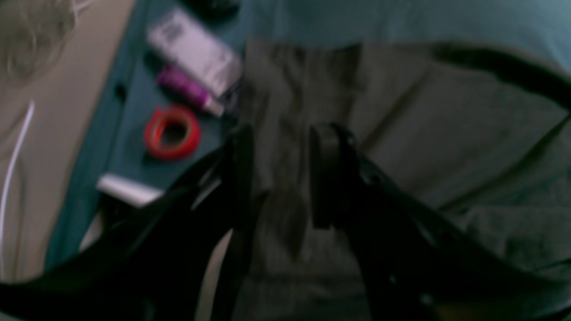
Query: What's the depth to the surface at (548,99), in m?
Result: 0.263
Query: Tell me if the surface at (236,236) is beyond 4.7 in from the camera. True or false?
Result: true
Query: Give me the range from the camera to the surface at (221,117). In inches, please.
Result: 9.9
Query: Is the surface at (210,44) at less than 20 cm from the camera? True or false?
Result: false
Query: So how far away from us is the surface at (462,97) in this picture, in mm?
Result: 262
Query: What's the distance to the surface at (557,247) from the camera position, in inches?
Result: 8.2
